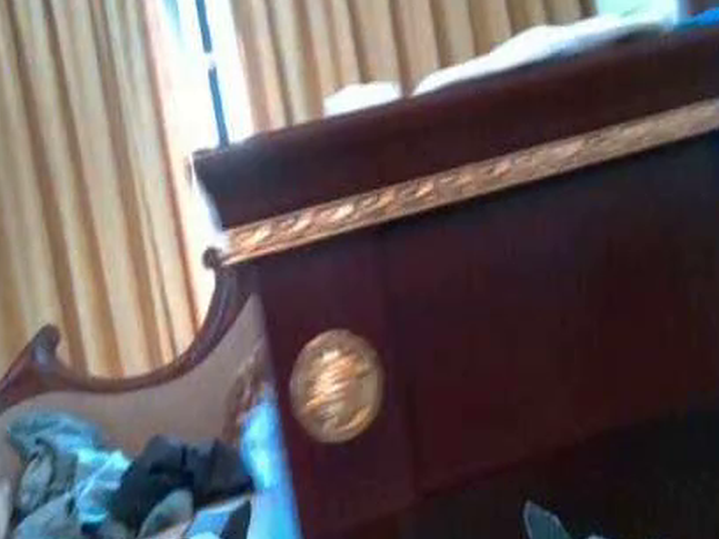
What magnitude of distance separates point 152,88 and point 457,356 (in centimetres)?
247.1

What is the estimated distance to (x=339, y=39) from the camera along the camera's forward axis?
274.3 cm

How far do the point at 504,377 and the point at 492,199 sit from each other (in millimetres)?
74

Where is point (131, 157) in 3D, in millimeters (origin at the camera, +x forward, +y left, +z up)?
(2501, 986, 359)

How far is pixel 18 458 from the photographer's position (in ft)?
5.19

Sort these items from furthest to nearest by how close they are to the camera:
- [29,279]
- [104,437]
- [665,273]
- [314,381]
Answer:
[29,279] > [104,437] > [665,273] > [314,381]

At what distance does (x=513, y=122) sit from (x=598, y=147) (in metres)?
0.05

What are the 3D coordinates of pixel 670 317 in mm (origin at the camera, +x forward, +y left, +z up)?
(337, -183, -22)

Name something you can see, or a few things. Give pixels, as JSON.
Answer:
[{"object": "garbage bag", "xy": [265, 471]}]

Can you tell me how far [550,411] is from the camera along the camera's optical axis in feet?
1.05

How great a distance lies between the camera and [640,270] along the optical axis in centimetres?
33.4

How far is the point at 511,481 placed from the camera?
1.056ft

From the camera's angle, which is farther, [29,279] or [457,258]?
[29,279]

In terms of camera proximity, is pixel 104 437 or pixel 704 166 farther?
pixel 104 437

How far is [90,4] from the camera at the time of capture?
2.49 metres

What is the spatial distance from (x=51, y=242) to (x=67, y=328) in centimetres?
28.6

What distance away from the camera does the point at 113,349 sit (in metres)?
2.48

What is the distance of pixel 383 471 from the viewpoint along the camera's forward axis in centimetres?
30.3
